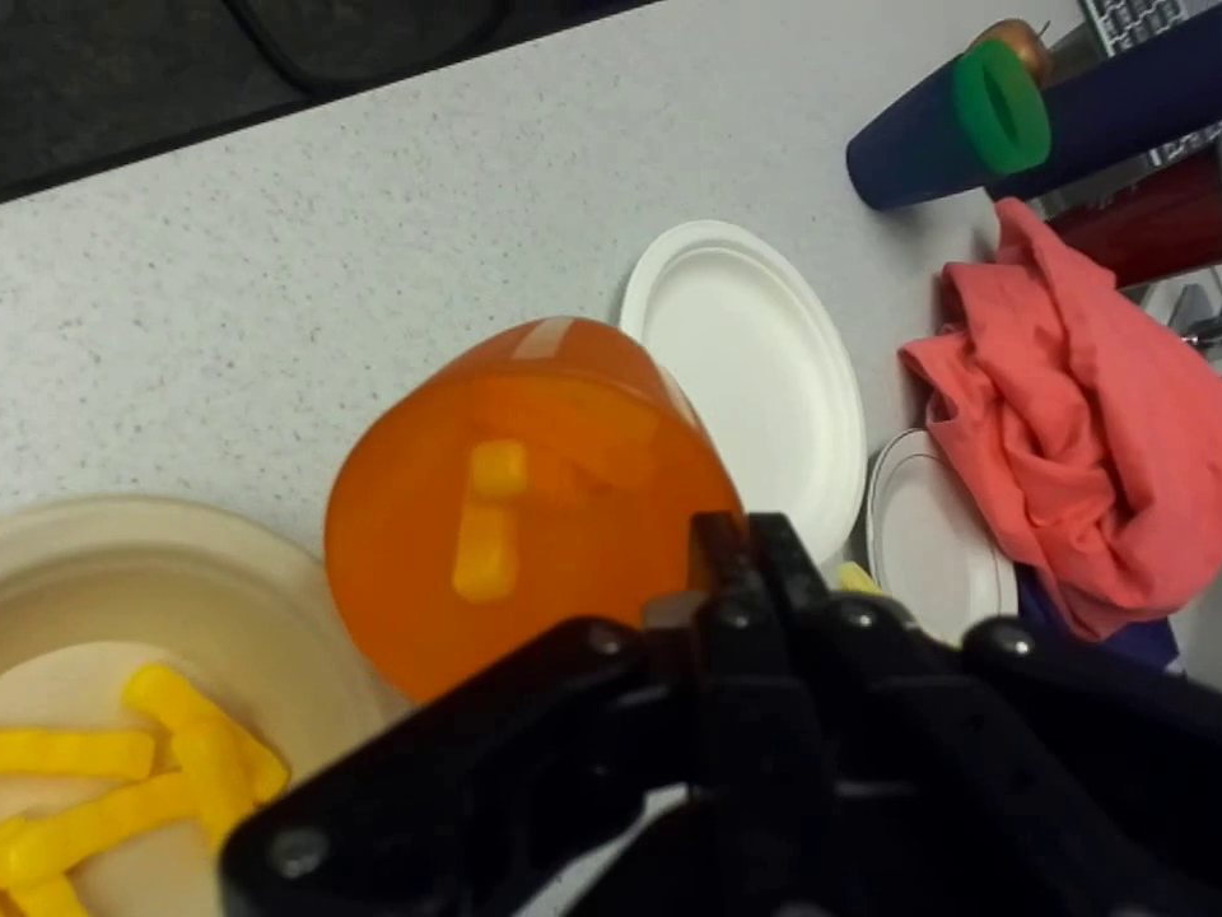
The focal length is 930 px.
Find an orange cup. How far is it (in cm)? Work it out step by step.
Pixel: (525, 482)
Opposite edges: (335, 597), (696, 416)
Size in pixels = sqrt((696 - 335)**2 + (597 - 416)**2) = 404 px
True size ~ 7.8 cm
Distance from the camera = focal length * true size / size in pixels = 930 * 7.8 / 404 = 18.0 cm
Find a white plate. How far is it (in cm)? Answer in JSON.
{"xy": [728, 322], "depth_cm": 47.9}
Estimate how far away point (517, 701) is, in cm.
10.8
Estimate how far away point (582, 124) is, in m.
0.441
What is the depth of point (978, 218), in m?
0.725
